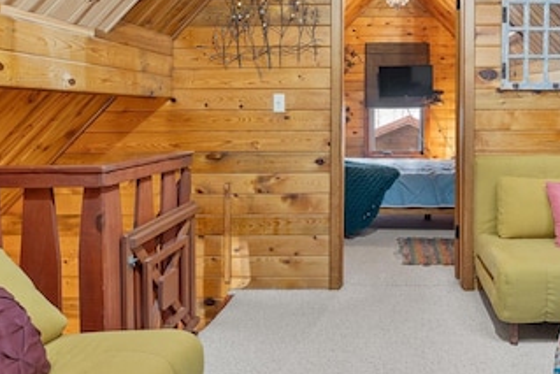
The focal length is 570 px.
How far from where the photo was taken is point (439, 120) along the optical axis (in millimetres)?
7710

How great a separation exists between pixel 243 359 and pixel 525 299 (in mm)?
1296

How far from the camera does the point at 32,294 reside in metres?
1.87

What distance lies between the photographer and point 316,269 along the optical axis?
3614 mm

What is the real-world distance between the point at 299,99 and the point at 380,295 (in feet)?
4.20

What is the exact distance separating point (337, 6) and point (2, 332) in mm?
2557

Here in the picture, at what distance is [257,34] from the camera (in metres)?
3.50

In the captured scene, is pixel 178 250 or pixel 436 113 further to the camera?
pixel 436 113

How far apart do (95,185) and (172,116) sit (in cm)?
167

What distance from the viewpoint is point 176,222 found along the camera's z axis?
270 cm

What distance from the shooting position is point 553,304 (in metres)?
2.48

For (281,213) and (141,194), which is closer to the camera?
(141,194)

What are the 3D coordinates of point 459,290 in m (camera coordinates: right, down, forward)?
(1.10, 0.63, 3.45)

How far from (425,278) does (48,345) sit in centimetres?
250

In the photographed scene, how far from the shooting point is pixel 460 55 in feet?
10.9

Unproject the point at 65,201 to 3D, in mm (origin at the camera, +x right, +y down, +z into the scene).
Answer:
(-1297, 68, 3880)

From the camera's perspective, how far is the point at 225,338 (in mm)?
2977

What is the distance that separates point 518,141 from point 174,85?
2.13 m

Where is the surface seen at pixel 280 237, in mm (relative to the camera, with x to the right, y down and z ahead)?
(17, 304, 3629)

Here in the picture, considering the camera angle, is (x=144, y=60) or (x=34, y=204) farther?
(x=144, y=60)

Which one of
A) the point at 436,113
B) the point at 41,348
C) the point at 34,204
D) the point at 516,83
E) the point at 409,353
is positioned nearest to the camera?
the point at 41,348

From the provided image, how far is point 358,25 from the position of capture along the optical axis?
772 centimetres

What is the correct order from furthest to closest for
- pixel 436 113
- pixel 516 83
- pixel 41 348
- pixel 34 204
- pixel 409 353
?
pixel 436 113 > pixel 516 83 > pixel 409 353 > pixel 34 204 > pixel 41 348
